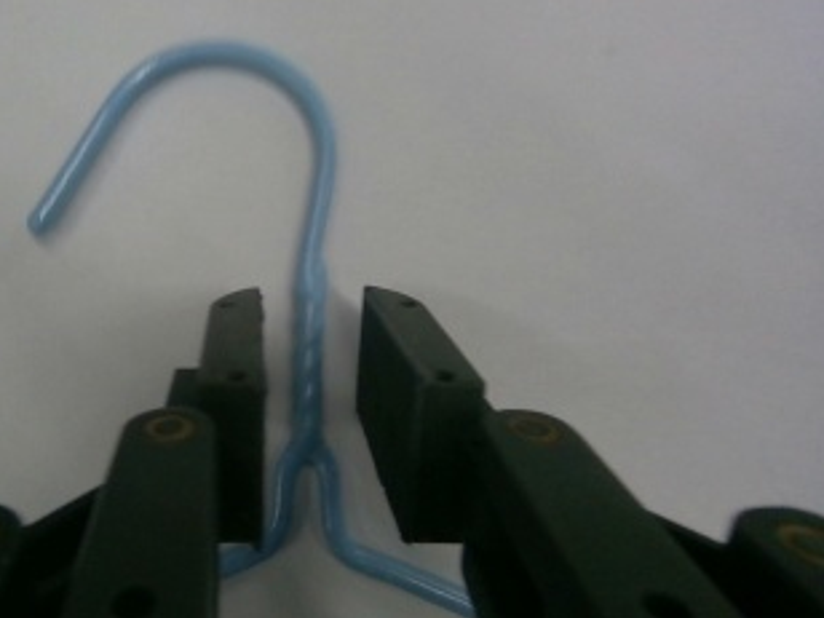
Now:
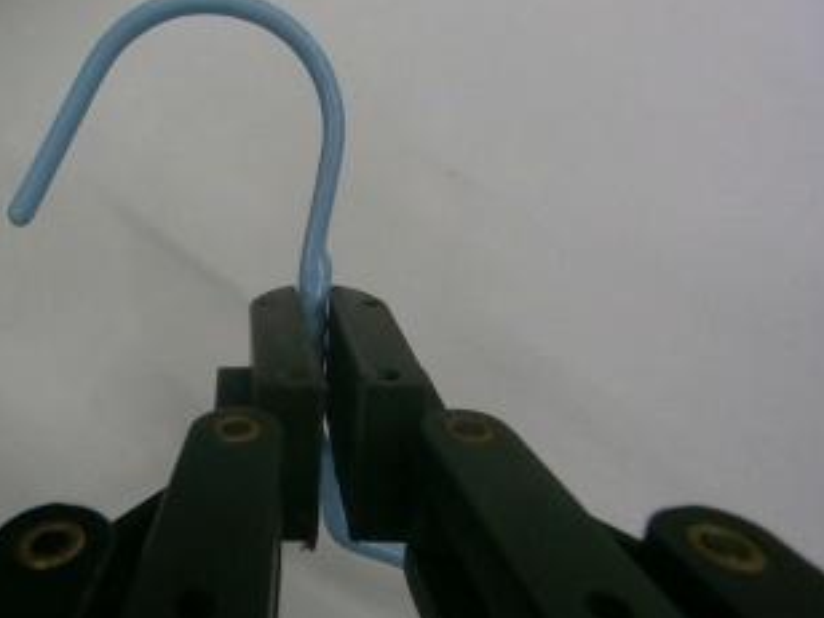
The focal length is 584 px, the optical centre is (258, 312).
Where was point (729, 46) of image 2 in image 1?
out of view
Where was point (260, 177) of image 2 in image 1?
[296, 40]
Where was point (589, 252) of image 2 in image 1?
[801, 193]
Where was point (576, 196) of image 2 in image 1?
[794, 98]
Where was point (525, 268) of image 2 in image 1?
[693, 213]
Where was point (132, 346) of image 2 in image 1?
[91, 294]
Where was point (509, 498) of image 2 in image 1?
on the gripper
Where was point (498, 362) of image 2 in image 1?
[633, 357]
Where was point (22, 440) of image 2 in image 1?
out of view
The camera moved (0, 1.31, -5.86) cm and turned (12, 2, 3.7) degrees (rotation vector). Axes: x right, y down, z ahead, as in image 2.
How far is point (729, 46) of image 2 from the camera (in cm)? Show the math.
Match in image 1: out of view, so can't triangulate
Depth ≈ 20.7 cm
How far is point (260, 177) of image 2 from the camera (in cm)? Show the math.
Match in image 1: (296, 40)
Lens distortion: small
Corrected for the turn = (296, 40) rotated by (-12, -2, -3.7) degrees = (261, 177)
Shift in x = 261 − 260 = 1 px, too small to triangulate
Depth ≈ 19.3 cm
